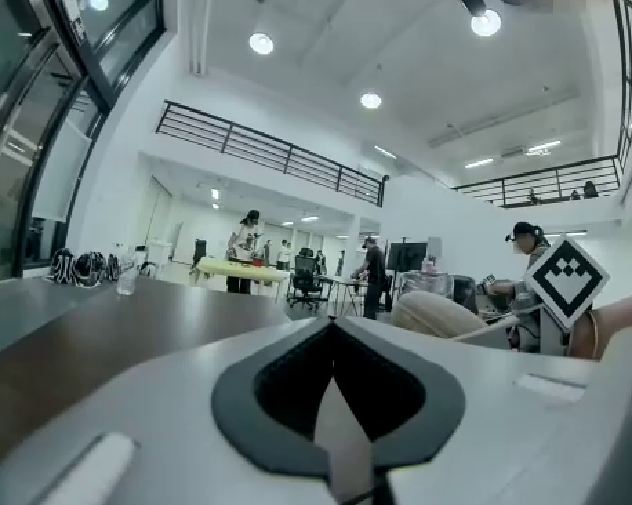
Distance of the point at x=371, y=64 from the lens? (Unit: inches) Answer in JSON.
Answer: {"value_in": 149.8}
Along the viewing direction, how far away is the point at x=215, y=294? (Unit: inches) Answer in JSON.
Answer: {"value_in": 42.5}
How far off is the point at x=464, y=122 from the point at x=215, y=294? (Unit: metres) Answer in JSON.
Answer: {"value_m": 7.745}
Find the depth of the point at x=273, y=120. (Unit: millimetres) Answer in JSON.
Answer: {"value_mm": 4511}
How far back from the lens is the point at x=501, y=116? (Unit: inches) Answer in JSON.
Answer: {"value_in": 158.8}
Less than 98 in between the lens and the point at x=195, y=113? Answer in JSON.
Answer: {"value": false}
